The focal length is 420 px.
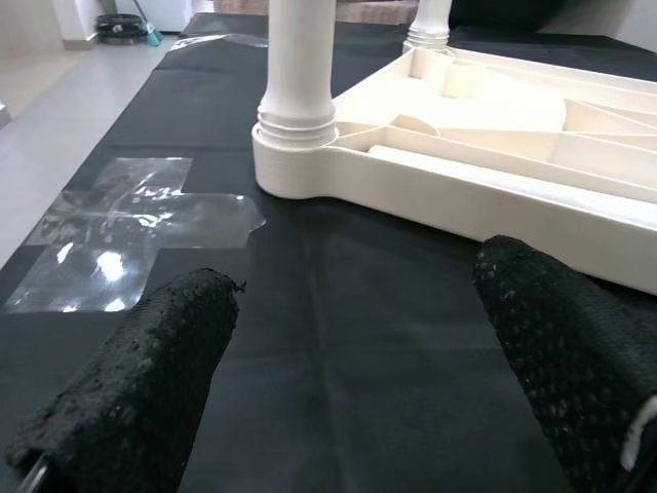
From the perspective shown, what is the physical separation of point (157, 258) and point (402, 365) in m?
0.139

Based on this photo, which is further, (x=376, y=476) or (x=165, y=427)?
(x=376, y=476)

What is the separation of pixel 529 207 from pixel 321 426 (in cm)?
14.9

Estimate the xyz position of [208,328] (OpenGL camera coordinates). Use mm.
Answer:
(-24, -17, -83)

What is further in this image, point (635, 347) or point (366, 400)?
point (366, 400)

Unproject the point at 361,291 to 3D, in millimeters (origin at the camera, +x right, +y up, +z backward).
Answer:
(17, -24, -218)

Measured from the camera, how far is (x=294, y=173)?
10.24 inches

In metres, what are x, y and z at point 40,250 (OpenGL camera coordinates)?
(-0.155, -0.003, -0.226)

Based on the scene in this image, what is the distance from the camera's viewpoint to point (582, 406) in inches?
2.54

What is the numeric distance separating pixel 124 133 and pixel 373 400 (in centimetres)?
29.7

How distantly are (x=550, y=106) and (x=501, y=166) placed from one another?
0.432 ft

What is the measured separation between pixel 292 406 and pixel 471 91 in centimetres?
37.1

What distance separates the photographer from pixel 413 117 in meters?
0.297

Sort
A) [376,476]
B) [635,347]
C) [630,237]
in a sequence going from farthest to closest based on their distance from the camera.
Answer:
[630,237]
[376,476]
[635,347]

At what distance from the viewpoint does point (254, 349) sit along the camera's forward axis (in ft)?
0.602

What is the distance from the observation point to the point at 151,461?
2.43 inches

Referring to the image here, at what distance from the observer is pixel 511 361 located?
0.279 ft

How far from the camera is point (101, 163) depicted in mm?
303

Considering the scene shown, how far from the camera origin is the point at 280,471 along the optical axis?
0.144 metres

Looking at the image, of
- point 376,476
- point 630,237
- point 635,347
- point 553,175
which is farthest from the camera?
point 553,175

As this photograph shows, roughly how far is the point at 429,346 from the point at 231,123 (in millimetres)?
272

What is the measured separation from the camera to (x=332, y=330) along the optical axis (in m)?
0.195

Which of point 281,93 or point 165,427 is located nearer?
point 165,427
